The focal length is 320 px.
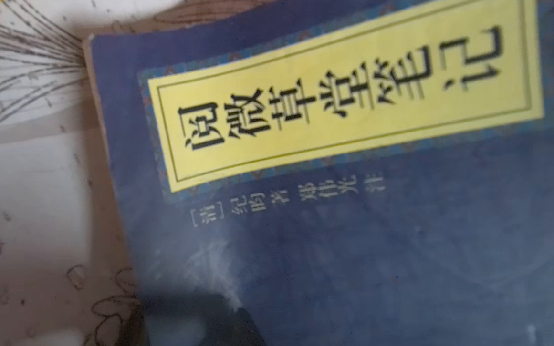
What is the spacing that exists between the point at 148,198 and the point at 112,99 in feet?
0.092

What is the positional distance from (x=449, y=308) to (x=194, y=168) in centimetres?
7.1

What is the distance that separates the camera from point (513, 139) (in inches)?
3.34

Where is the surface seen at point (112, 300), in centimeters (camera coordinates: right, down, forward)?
(-4.9, 3.6, 8.9)

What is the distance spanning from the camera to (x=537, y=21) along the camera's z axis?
0.078 meters

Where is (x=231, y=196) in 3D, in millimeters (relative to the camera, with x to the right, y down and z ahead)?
(-13, 6, 89)

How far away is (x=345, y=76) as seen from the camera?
8.2cm

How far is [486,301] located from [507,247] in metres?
0.014

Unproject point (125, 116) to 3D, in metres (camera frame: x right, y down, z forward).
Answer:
(-0.042, -0.015, 0.082)

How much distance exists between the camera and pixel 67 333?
8.2cm

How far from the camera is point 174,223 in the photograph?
8.9cm

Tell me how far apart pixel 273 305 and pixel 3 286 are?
7.3cm

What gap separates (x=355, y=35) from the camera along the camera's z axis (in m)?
0.080

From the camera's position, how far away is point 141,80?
81 millimetres

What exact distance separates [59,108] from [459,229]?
10.6 cm

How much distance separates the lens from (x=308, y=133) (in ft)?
0.278

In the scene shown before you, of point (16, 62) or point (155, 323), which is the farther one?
point (155, 323)

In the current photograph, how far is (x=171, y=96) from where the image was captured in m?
0.081

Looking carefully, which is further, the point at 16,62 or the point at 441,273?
the point at 441,273

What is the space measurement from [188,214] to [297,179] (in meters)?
0.031
